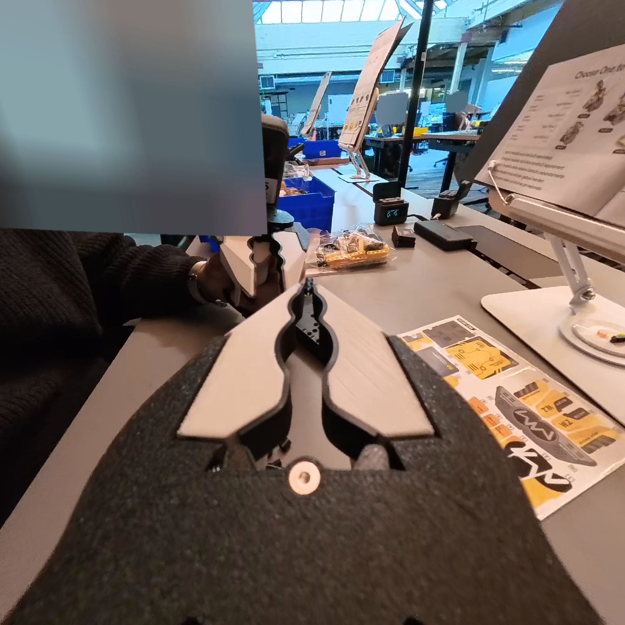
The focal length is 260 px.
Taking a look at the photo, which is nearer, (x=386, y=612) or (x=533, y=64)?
(x=386, y=612)

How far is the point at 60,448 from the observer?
22.9 centimetres

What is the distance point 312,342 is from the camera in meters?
0.297

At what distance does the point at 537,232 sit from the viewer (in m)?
1.748

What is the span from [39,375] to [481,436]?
346mm

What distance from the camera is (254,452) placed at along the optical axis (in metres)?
0.069

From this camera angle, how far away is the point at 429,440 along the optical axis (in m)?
0.063

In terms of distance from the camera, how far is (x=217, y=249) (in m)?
0.560

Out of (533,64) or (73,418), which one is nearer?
(73,418)

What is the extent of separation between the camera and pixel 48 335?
0.828ft

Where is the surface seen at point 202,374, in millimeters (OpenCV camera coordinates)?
(-34, 19, 80)

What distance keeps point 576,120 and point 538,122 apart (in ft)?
0.164

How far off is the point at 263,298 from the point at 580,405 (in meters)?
0.319

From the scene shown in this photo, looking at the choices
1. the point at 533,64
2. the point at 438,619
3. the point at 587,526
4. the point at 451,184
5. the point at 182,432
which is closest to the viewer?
the point at 438,619

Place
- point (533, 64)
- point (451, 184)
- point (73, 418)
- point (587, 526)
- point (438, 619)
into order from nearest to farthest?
1. point (438, 619)
2. point (587, 526)
3. point (73, 418)
4. point (533, 64)
5. point (451, 184)

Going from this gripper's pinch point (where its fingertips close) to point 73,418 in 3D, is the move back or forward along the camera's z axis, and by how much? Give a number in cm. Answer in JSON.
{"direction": "forward", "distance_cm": 10.8}

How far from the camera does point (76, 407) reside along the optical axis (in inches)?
10.54

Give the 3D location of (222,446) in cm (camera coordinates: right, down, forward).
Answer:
(-2.1, 3.2, 6.2)

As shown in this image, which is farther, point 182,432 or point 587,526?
point 587,526

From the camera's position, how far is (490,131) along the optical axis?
36.8cm

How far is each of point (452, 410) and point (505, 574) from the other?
0.033 meters

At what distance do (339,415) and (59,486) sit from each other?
267 mm

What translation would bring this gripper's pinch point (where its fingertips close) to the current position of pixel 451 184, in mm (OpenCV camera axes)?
(1790, -1633, 3227)

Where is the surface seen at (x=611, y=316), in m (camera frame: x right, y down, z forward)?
(0.373, 0.005, 0.327)

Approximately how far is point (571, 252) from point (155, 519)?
43.6 cm

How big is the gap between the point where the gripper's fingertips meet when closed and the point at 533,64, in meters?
0.437

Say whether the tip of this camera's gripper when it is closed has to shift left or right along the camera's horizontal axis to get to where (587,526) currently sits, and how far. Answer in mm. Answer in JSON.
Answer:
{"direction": "right", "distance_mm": 178}
